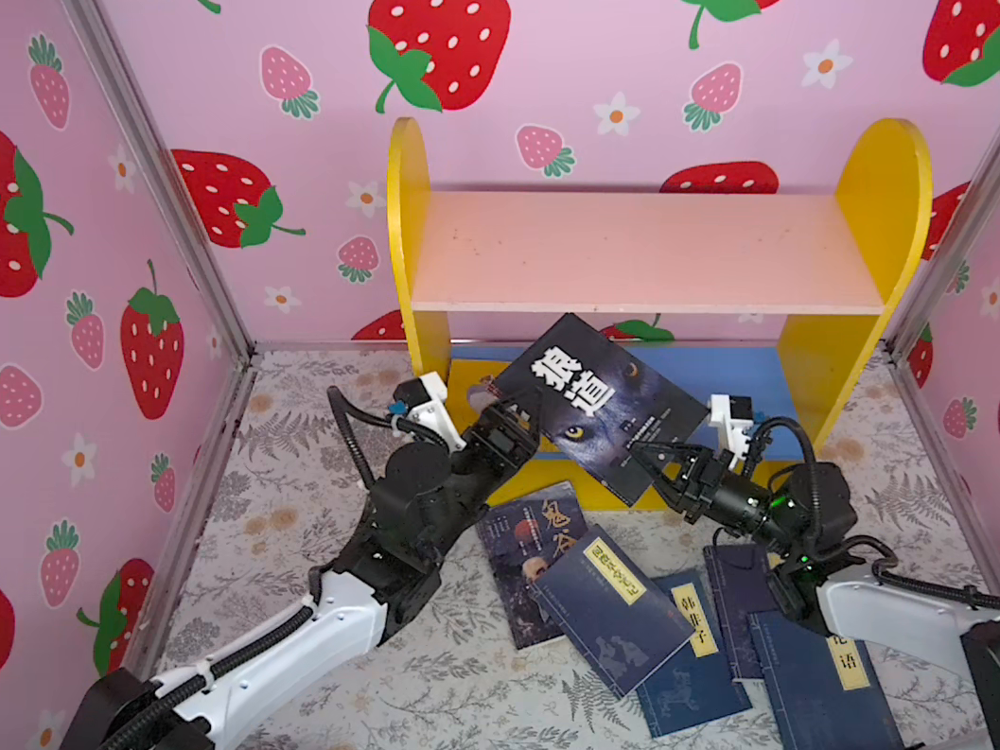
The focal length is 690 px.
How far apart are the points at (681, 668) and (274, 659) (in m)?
0.54
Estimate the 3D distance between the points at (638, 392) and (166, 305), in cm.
74.6
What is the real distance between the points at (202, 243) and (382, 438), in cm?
41.7
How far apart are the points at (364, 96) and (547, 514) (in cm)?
63.1
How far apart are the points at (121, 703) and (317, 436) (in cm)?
70.9
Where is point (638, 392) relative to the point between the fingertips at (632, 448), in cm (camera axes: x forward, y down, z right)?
2.7, -6.5, 1.0
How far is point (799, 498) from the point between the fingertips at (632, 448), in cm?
19.4
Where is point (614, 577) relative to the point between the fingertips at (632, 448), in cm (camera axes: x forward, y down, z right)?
13.5, 17.7, -0.5
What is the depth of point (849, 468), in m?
1.08
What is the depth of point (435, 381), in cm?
72.1
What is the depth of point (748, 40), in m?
0.89
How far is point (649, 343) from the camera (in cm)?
128.4
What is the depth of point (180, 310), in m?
1.08
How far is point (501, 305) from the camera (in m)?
0.72
